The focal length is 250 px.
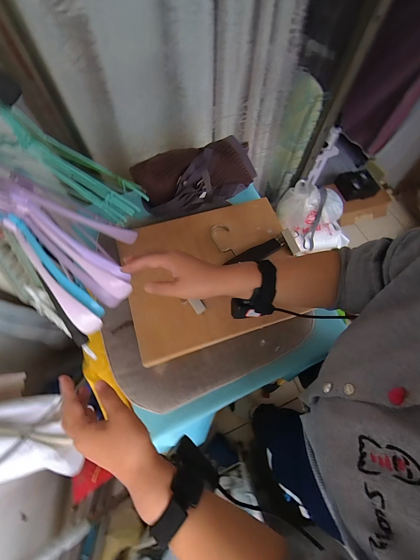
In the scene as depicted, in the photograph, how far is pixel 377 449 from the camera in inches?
8.10

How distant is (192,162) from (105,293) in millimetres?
349

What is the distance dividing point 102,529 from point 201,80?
4.307 feet

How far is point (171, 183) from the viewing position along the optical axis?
553 mm

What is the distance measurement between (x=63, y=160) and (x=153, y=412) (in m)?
0.50

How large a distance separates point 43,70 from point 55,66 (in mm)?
193

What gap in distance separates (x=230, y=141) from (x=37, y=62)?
1.412 ft

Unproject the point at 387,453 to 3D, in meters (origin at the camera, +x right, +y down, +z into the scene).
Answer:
(0.143, 0.140, 0.198)

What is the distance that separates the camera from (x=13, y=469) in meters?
0.48

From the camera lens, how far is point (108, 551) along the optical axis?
636mm

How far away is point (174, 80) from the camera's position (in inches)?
27.10

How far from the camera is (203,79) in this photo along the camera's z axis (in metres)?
0.72

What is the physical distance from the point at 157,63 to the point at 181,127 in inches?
6.74

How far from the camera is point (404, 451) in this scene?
182 mm

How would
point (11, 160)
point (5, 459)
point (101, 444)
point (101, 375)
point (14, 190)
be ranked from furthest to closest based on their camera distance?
point (101, 375) > point (11, 160) > point (5, 459) > point (14, 190) > point (101, 444)

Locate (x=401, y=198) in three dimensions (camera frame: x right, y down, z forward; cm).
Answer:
(122.2, -52.3, 156.7)

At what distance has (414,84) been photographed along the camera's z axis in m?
1.33

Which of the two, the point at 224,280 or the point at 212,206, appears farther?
the point at 212,206

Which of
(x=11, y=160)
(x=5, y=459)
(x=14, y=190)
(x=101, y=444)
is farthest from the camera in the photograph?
(x=11, y=160)

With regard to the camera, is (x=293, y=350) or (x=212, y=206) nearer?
(x=293, y=350)

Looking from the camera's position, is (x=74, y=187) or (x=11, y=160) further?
(x=11, y=160)

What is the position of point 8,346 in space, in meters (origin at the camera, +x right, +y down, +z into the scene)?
(-0.646, 0.213, 0.785)

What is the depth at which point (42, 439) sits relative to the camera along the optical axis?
549 millimetres
